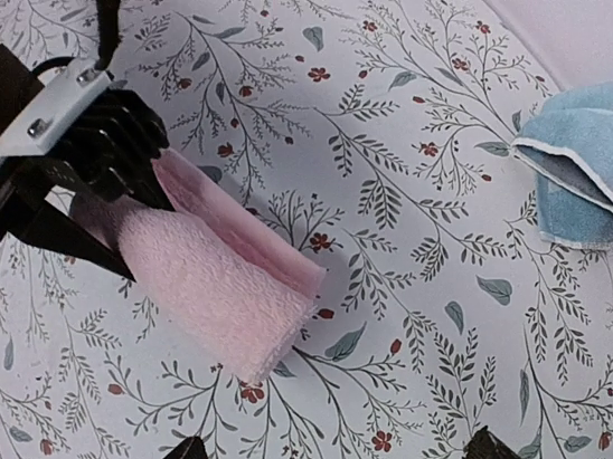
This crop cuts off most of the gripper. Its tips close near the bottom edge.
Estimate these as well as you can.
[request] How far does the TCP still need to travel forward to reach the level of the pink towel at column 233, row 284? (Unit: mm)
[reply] 96 millimetres.
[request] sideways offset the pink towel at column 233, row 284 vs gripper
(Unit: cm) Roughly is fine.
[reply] 5 centimetres to the left.
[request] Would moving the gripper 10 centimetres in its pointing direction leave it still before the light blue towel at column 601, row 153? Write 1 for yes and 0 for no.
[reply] 1
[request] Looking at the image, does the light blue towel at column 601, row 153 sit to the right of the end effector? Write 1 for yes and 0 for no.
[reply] 1
